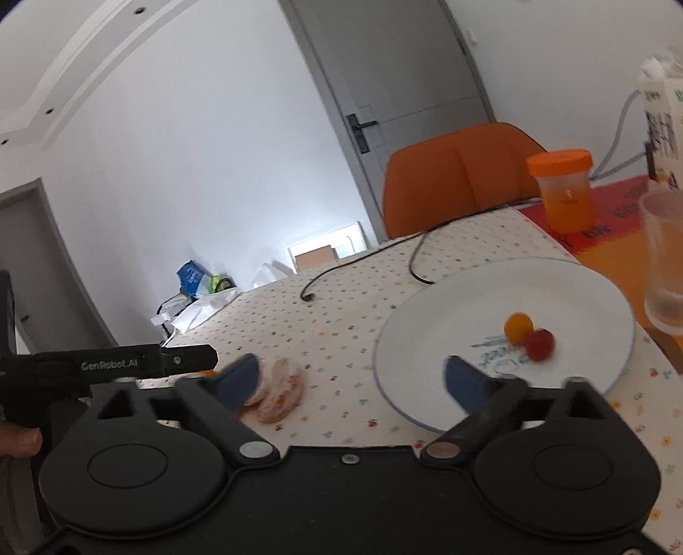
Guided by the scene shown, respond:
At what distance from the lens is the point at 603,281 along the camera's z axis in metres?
0.201

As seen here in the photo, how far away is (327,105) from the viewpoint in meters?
1.570

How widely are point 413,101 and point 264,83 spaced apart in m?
0.864

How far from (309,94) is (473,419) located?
1872 millimetres

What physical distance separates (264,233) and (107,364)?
1.867 m

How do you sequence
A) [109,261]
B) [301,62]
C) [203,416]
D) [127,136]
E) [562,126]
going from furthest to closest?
[109,261] > [127,136] > [301,62] > [562,126] > [203,416]

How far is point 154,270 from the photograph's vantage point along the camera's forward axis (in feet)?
6.953

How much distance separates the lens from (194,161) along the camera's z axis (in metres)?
1.776

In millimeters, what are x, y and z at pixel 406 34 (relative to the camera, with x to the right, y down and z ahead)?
(308, -1373, 1357)

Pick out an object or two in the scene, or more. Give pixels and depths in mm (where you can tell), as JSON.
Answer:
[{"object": "clear plastic cup", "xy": [665, 255]}, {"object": "yellow fruit", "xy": [518, 327], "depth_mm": 228}, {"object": "peeled segments", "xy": [282, 386], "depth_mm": 289}]

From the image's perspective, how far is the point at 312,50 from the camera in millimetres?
1433

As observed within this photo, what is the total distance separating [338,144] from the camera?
5.505 ft

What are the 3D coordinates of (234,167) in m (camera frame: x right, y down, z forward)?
(-0.712, -0.706, 1.777)

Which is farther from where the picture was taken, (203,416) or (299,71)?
(299,71)

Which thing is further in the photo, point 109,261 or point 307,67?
point 109,261

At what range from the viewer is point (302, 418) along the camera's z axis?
0.266m

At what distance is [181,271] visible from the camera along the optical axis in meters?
1.840

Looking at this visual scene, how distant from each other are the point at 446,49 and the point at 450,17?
0.224 meters
